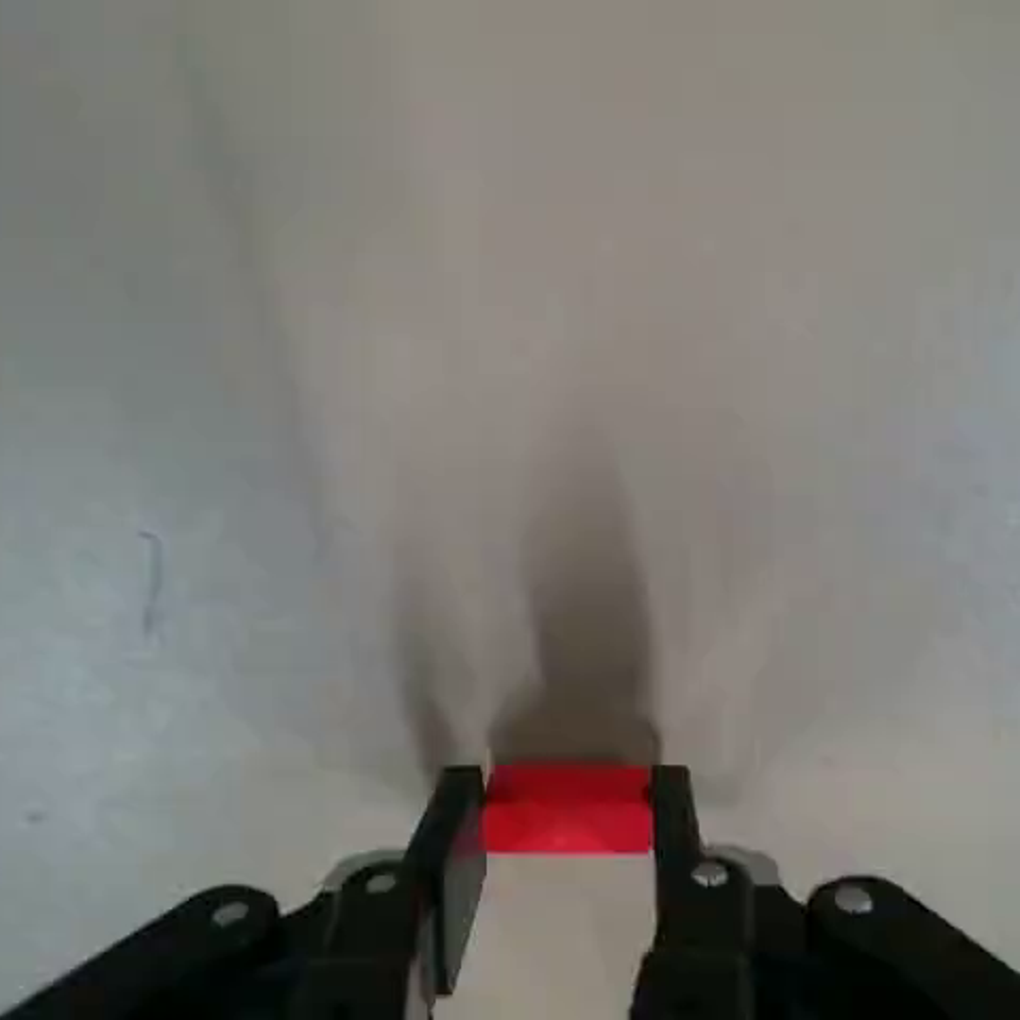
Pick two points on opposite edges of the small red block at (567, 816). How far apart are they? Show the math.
Actual size ≈ 1.6 cm
Edge pixels: (567, 763), (567, 853)
Size in pixels = 853 - 763 = 90 px
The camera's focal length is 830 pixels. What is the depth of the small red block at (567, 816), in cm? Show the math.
Depth = focal length × actual size / size in pixels = 830 × 1.6 / 90 = 14.8 cm
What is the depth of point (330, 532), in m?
0.154
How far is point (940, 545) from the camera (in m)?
0.151
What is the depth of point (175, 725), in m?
0.166
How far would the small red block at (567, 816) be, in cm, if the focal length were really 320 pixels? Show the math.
Depth = focal length × actual size / size in pixels = 320 × 1.6 / 90 = 5.7 cm
